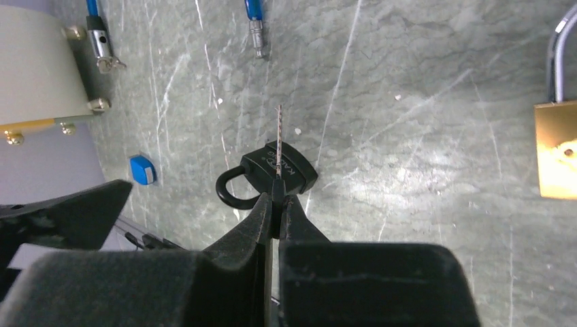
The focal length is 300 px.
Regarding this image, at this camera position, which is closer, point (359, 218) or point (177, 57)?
point (359, 218)

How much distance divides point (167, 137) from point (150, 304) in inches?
17.70

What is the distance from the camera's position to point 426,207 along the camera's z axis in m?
0.22

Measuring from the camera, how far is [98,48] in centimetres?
45.4

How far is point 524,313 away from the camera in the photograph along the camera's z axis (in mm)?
195

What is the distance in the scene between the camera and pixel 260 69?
28.0cm

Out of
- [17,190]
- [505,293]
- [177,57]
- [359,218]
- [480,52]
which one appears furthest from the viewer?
[17,190]

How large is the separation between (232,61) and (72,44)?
472mm

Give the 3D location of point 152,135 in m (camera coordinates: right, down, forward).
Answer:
(-0.224, -0.043, 0.467)

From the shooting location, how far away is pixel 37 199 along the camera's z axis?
2.079ft

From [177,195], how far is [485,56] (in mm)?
442

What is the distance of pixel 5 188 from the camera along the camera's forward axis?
0.60m

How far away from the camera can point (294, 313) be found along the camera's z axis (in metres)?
0.03

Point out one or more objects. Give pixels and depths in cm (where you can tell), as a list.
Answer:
- brass padlock [556, 146]: 14.9 cm
- black padlock [275, 172]
- grey marble table [422, 82]: 19.3 cm
- thin silver key [279, 136]

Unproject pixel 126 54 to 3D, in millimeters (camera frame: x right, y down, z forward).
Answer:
(-254, -163, 444)

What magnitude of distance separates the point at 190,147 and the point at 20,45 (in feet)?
0.99

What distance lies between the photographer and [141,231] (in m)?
0.64

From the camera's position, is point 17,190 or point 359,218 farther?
point 17,190
